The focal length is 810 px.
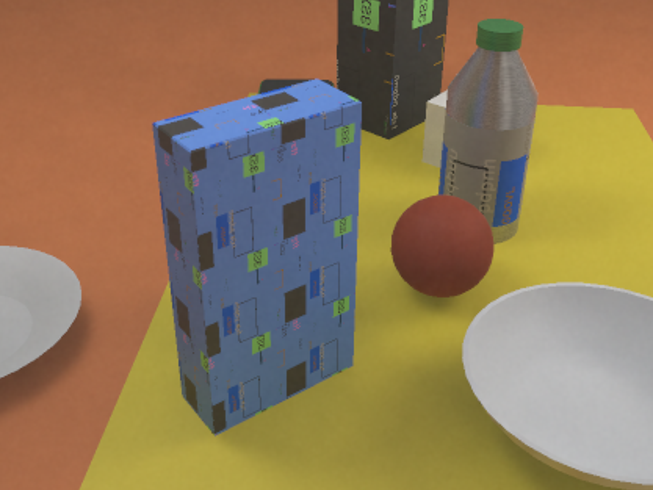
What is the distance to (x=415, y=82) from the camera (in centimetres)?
73.0

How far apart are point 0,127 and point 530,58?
1.879ft

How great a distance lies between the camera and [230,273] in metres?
0.386

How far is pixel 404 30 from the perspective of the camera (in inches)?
27.03

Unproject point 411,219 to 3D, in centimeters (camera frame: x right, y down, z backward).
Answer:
(5.3, -1.6, -50.9)

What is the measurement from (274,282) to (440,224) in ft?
0.445

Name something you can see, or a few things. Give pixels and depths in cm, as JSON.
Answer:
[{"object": "ball", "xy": [442, 246], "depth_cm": 49.5}, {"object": "box", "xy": [260, 246], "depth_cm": 39.0}, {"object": "bowl", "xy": [614, 385], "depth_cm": 46.3}]

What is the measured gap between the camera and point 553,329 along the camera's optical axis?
19.11 inches

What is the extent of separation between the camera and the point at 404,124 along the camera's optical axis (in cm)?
74.3

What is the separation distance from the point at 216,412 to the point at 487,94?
271 millimetres

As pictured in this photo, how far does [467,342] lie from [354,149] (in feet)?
0.415

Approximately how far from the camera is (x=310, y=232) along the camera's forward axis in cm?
40.7

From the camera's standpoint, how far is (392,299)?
1.753 feet

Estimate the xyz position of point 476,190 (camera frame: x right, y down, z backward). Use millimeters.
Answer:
(106, -39, -566)

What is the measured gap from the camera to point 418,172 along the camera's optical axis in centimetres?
68.2
